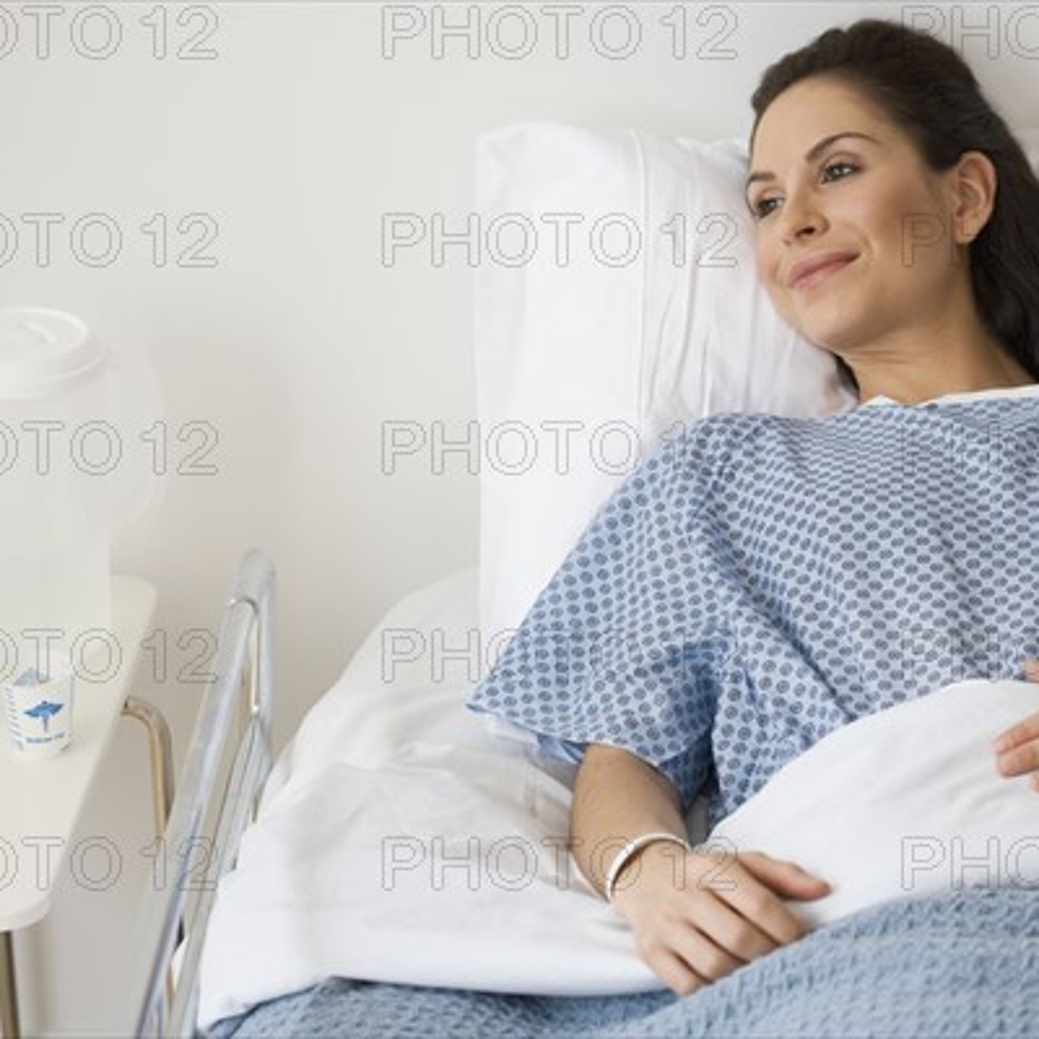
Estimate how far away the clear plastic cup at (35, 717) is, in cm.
214.6
